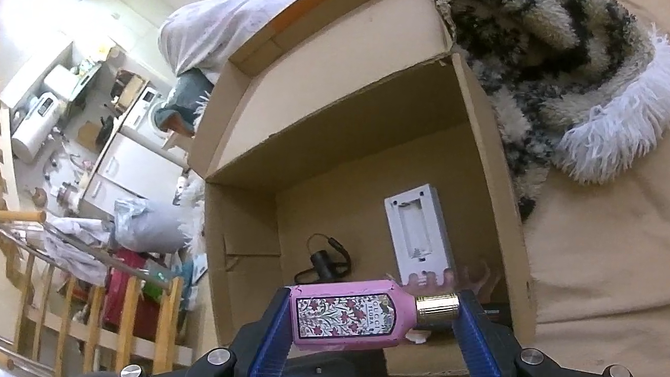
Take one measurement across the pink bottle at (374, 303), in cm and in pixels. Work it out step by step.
True size ≈ 2.4 cm
Opposite edges: (373, 280), (377, 347)
Size in pixels = √((377 − 373)² + (347 − 280)²) = 67 px
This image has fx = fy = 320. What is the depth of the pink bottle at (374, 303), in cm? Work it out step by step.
Distance from the camera = focal length × true size / size in pixels = 320 × 2.4 / 67 = 11.5 cm
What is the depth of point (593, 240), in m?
0.20
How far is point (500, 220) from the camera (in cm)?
14.7
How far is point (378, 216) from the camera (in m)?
0.30
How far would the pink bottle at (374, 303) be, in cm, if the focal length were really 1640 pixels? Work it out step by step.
Distance from the camera = focal length × true size / size in pixels = 1640 × 2.4 / 67 = 58.7 cm
